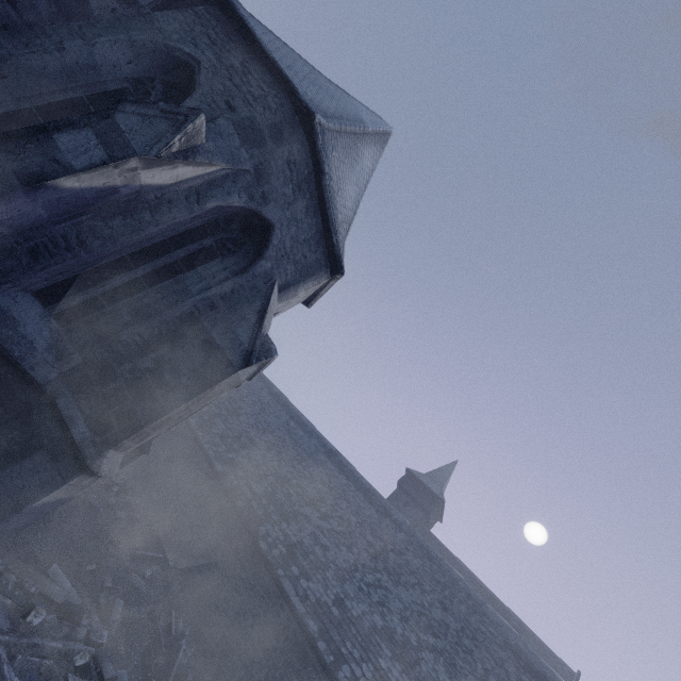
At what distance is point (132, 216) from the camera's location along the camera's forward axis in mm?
4570

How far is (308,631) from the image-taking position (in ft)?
33.7

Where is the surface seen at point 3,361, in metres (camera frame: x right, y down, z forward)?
(-4.34, 0.27, 4.39)

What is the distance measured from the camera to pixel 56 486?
14.8 ft

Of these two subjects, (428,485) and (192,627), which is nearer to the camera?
(192,627)

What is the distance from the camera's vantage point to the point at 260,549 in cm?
1223

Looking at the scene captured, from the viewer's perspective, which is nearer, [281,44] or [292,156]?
[292,156]

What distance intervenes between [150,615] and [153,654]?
2.77 feet

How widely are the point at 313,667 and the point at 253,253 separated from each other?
11575mm

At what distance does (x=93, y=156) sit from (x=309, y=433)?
2139cm

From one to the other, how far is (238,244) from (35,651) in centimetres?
683

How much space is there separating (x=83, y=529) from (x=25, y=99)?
8.63 metres

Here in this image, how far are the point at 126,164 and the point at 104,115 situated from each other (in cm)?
46

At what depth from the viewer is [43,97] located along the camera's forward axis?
15.3ft

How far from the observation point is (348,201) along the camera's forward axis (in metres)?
7.63

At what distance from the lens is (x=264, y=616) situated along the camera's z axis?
10.9m

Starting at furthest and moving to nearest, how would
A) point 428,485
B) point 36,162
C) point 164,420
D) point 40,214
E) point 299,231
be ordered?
point 428,485 → point 299,231 → point 164,420 → point 40,214 → point 36,162

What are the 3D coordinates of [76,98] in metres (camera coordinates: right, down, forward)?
(-3.78, -3.46, 4.87)

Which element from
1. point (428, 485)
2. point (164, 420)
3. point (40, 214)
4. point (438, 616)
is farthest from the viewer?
point (428, 485)

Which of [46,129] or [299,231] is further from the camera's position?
[299,231]

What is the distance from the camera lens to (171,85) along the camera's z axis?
538 centimetres

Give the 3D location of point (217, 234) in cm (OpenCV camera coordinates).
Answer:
(-215, -185, 595)

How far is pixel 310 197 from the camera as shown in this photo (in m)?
6.18
